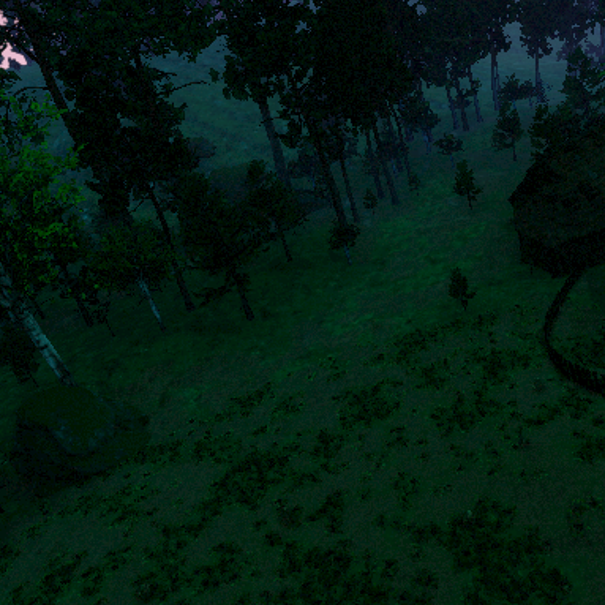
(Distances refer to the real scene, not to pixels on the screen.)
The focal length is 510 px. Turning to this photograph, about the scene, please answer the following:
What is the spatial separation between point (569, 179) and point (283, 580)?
36263mm

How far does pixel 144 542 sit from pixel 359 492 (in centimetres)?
1109

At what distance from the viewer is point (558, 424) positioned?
23.3 metres

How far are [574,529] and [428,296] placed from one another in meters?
25.6

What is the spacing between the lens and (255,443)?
3270cm

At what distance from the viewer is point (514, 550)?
779 inches

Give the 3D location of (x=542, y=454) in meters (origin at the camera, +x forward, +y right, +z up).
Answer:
(22.32, 11.00, -6.84)

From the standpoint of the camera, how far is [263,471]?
29.7m

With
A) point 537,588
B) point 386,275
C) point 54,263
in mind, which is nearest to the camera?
point 537,588

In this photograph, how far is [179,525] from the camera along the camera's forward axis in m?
28.3

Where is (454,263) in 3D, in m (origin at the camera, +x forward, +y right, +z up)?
(46.65, 14.69, 3.88)

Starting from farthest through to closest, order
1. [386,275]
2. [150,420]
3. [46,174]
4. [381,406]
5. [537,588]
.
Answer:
[386,275] > [150,420] > [46,174] > [381,406] > [537,588]

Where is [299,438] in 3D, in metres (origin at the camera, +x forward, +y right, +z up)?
(31.82, 0.08, -8.04)

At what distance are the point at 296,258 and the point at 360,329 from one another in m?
17.9

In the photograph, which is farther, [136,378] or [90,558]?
[136,378]

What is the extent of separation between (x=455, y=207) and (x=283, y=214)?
23610 mm

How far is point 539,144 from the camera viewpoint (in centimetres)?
5951

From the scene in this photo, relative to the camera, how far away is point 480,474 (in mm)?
23782

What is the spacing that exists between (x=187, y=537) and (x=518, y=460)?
1658 centimetres

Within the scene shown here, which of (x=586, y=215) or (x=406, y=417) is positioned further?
(x=586, y=215)

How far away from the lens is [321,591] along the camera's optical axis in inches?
853

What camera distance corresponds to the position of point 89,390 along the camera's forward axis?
39.1 meters

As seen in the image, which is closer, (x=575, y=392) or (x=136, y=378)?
(x=575, y=392)
